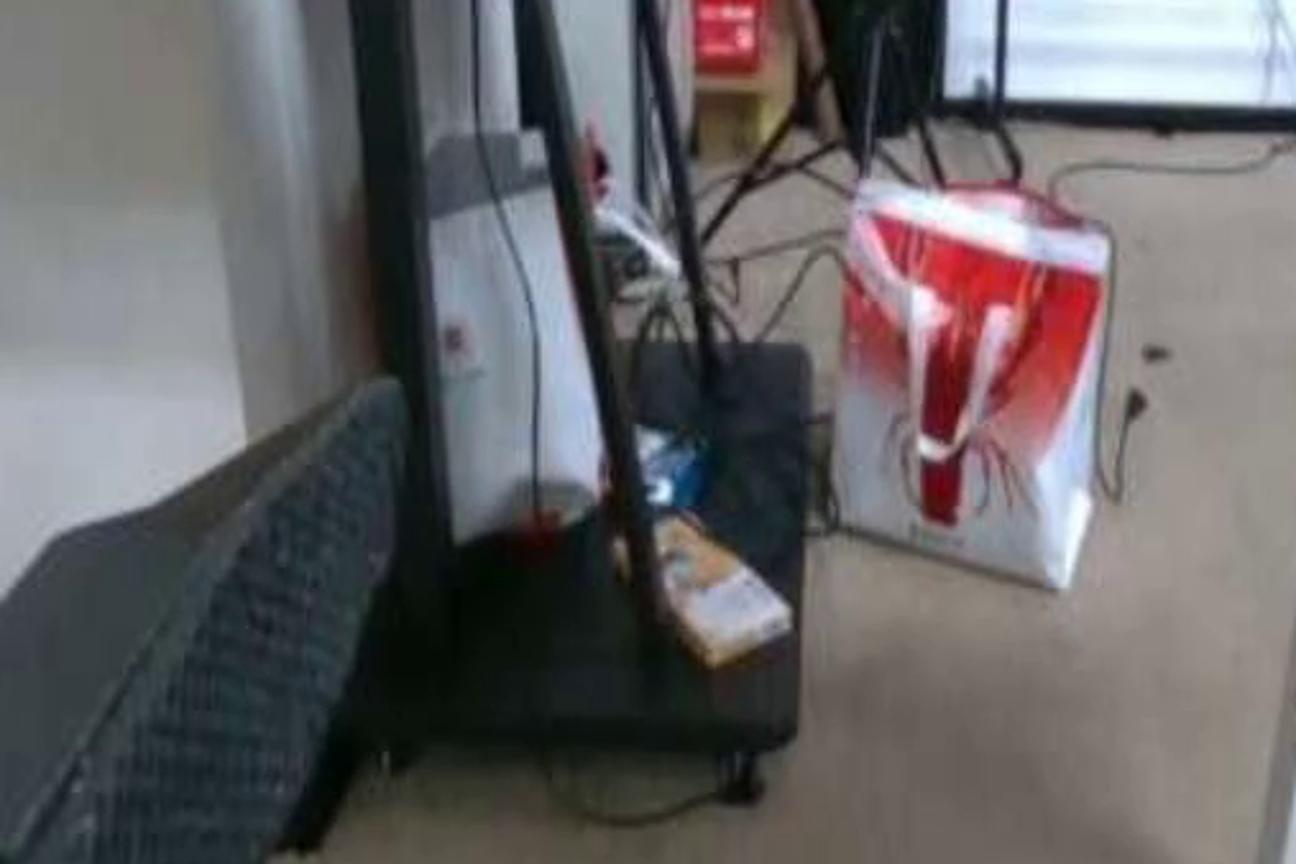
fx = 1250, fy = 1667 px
Input: Give your best guess for how wide the bag @ column 972, row 308 is.
Output: roughly 29 cm
Input: camera to the bag @ column 972, row 308 distance pls
Output: roughly 134 cm
